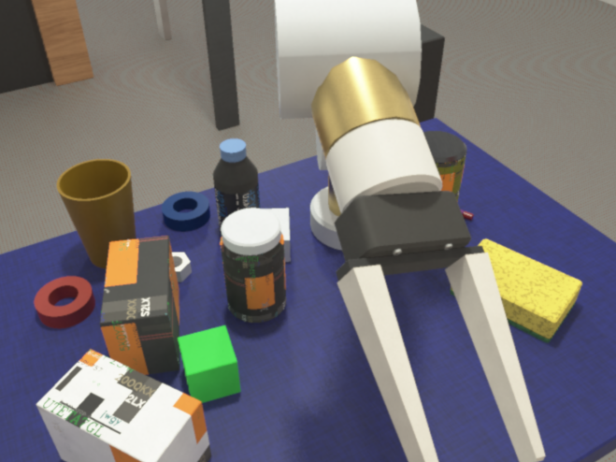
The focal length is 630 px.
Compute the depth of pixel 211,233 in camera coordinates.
0.789 meters.
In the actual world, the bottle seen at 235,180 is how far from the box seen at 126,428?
0.321 meters.
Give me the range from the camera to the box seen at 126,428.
0.483 meters.
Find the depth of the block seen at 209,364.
0.574 meters.
